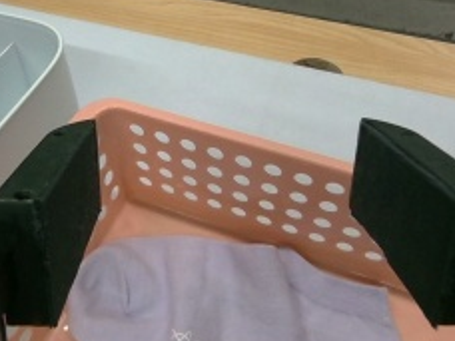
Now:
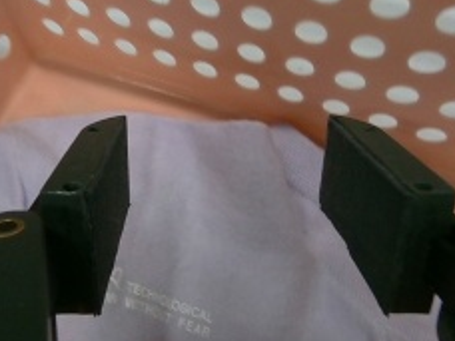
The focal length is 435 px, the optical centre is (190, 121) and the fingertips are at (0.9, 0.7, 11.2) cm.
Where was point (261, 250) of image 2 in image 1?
[273, 325]
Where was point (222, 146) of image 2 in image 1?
[249, 259]
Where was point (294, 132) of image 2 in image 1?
[293, 252]
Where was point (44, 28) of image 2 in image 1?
[139, 182]
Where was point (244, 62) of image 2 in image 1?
[262, 210]
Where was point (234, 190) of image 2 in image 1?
[256, 287]
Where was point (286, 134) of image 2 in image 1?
[288, 253]
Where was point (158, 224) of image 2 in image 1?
[211, 307]
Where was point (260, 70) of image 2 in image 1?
[271, 214]
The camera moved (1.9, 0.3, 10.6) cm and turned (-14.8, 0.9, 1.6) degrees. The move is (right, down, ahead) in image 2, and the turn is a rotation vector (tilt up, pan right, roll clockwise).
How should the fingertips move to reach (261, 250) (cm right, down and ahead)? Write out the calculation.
Match in image 1: (273, 325)
Lens distortion: small
Corrected for the turn = (273, 325) rotated by (14.8, -0.9, -1.6) degrees = (263, 198)
Disparity in y = 198 − 250 = -52 px
Pixels from centre = 198 − 121 = 77 px
Depth = (focal length × move down − pixels from centre × move ahead) / disparity = (435 × 0.3 − 77 × 10.6) / (-52) = (130.5 − 816.2) / (-52) = -685.7 / (-52) = 13.2 cm
Right of the camera = (x − centre x) × depth / focal length = (261 − 190) × 13.2 / 435 = 2.2 cm
Down from the camera = (y − centre y) × depth / focal length = (250 − 121) × 13.2 / 435 = 3.9 cm
Offset = (right, down, depth) − fingertips = (2.2, 3.9, 13.2) − (0.9, 0.7, 11.2) = (1.3, 3.2, 2.0) cm
If I closed now, would that point be between the fingertips? no
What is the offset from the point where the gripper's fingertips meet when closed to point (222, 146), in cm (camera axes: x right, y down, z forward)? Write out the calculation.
Match in image 1: (249, 259)
Lens distortion: small
Corrected for the turn = (249, 259) rotated by (14.8, -0.9, -1.6) degrees = (242, 141)
Disparity in x = 242 − 222 = 20 px
Pixels from centre = 242 − 190 = 52 px
Depth = (focal length × move right − pixels from centre × move ahead) / disparity = (435 × 1.9 − 52 × 10.6) / 20 = (826.5 − 551.2) / 20 = 275.3 / 20 = 13.8 cm
Right of the camera = (x − centre x) × depth / focal length = (222 − 190) × 13.8 / 435 = 1.0 cm
Down from the camera = (y − centre y) × depth / focal length = (146 − 121) × 13.8 / 435 = 0.8 cm
Offset = (right, down, depth) − fingertips = (1.0, 0.8, 13.8) − (0.9, 0.7, 11.2) = (0.1, 0.1, 2.6) cm
If I closed now, would that point be between the fingertips? no
